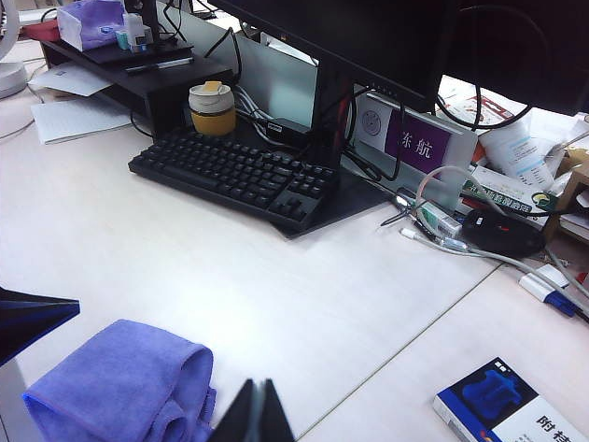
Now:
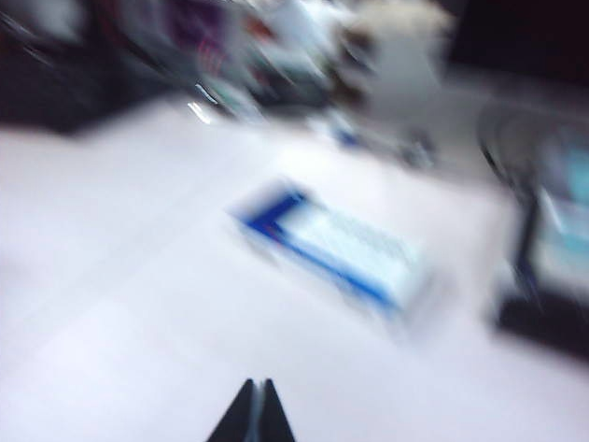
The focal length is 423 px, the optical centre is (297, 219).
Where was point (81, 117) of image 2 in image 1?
[307, 226]
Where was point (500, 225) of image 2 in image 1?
out of view
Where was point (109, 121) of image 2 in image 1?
[326, 228]
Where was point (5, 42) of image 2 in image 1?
[246, 121]
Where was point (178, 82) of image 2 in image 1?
[385, 193]
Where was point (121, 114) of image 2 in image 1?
[337, 222]
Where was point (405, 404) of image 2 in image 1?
out of view
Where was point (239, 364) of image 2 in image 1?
out of view
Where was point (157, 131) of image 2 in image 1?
[367, 249]
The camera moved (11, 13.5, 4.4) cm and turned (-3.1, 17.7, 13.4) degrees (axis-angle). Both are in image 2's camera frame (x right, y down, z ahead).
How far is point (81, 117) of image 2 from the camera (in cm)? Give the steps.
Match in image 1: (307, 226)
Lens distortion: small
Corrected for the turn = (307, 226) rotated by (3.1, -17.7, -13.4) degrees = (173, 216)
Disparity in y = 216 − 117 = 99 px
Pixels from centre = 216 − 219 = -3 px
Depth = (focal length × move down − pixels from centre × move ahead) / disparity = (423 × 13.5 − (-3) × 4.4) / 99 = (5710.5 − (-13.2)) / 99 = 5723.7 / 99 = 57.8 cm
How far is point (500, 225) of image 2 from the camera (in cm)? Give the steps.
Match in image 1: out of view, so can't triangulate
Estimated depth ≈ 48.1 cm
